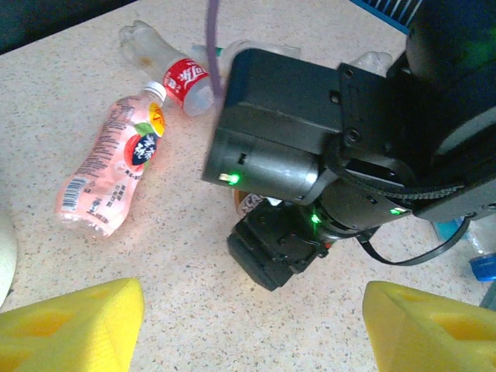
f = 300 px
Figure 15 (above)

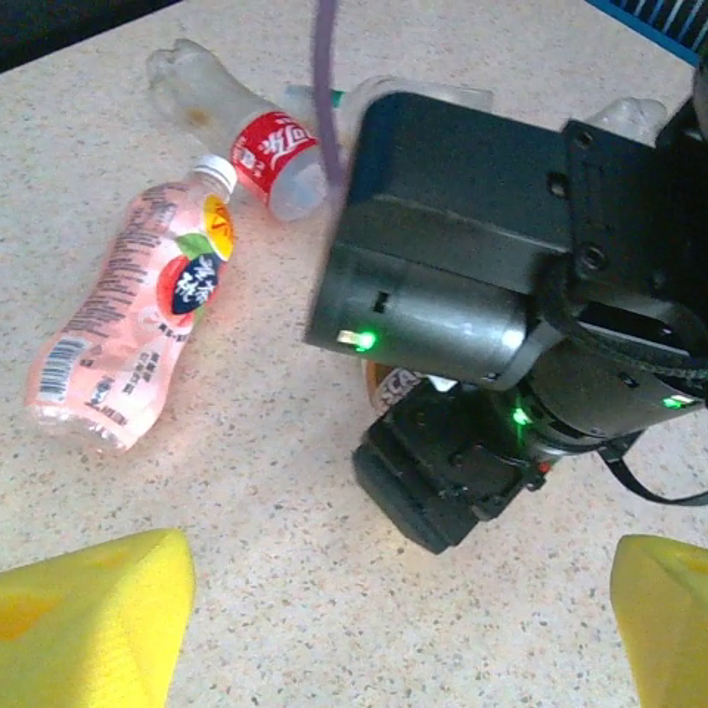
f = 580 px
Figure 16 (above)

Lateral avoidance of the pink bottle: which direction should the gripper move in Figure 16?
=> right
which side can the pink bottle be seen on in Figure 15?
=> left
